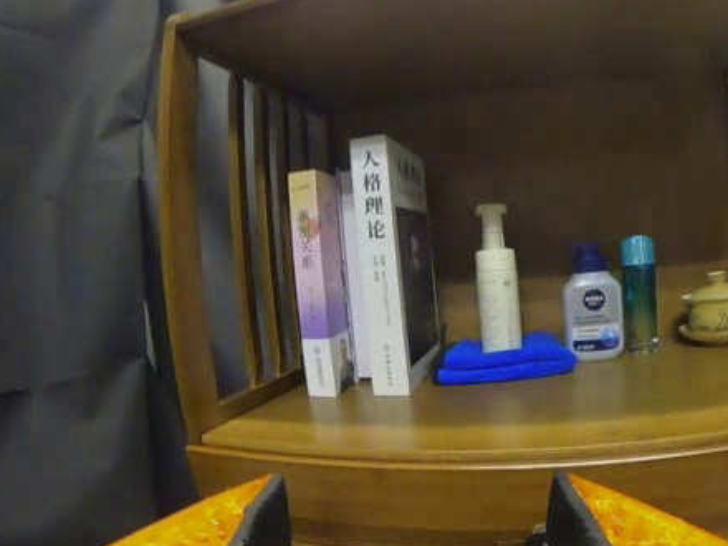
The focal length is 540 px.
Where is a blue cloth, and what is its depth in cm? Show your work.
Pixel: (541, 356)
Edge pixels: (437, 366), (569, 350)
Span in pixels = sqrt((569 - 437)^2 + (366 - 350)^2) = 133 px
Real span ≈ 12.7 cm
Depth = focal length * real span / span in pixels = 540 * 12.7 / 133 = 51.6 cm
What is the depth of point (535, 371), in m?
0.494
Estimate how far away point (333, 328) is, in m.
0.499
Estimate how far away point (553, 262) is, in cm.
65.2
